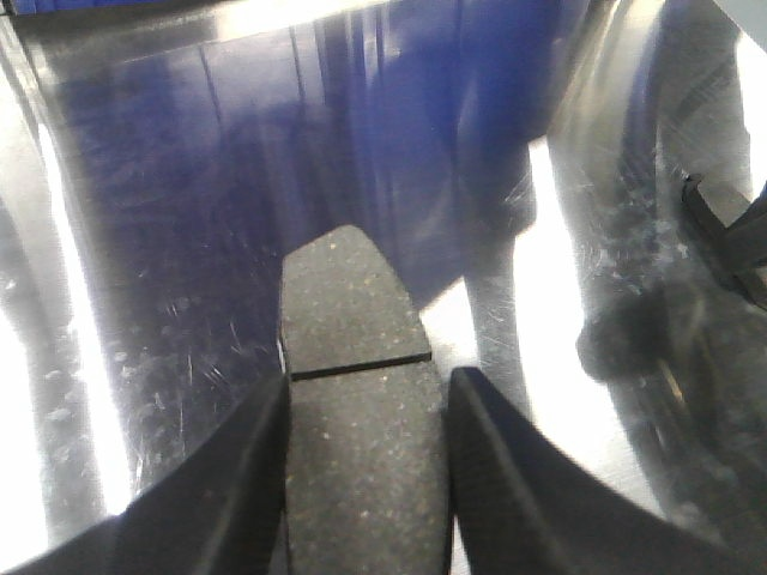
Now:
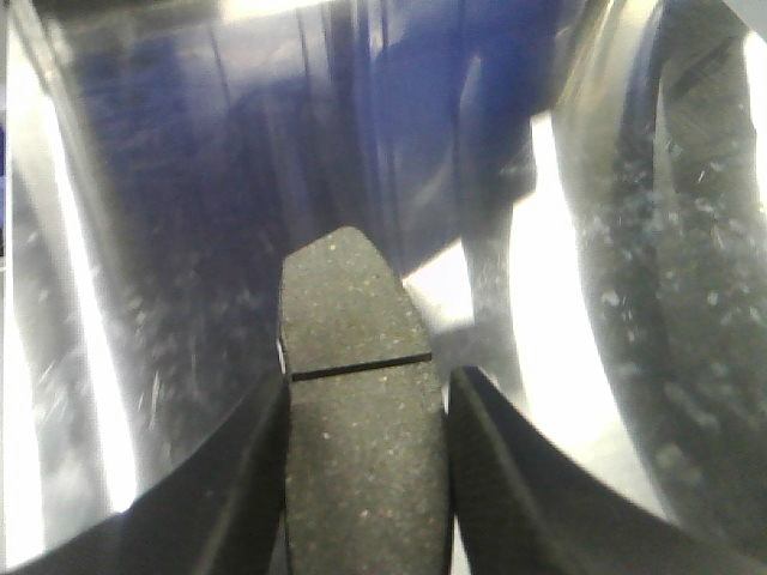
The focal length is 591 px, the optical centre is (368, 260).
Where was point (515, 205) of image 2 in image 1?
[517, 239]
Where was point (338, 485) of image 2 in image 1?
moved
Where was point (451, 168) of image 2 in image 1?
[451, 199]
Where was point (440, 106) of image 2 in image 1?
[439, 131]
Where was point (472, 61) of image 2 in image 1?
[469, 82]
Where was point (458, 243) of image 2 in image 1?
[460, 282]
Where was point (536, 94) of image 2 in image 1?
[534, 118]
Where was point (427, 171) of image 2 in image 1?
[426, 203]
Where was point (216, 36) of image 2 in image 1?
[207, 59]
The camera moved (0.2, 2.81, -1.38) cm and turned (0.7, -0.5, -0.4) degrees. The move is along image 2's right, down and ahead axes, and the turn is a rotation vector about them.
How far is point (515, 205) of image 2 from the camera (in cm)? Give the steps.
In image 1: (517, 239)
Lens distortion: small
Without the rotation = (517, 239) rotated by (-0.7, 0.5, 0.4) degrees = (523, 247)
Parallax in y = 247 − 205 = 42 px
Pixels from centre = 247 − 260 = -13 px
Depth = (focal length × move down − pixels from centre × move ahead) ÷ parallax = (591 × 2.81 − (-13) × (-1.38)) ÷ 42 = (1660.71 − 17.94) ÷ 42 = 1642.77 ÷ 42 = 39.1 cm
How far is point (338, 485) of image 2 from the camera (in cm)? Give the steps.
In image 1: it moved, so can't triangulate
Estimated depth ≈ 11.3 cm
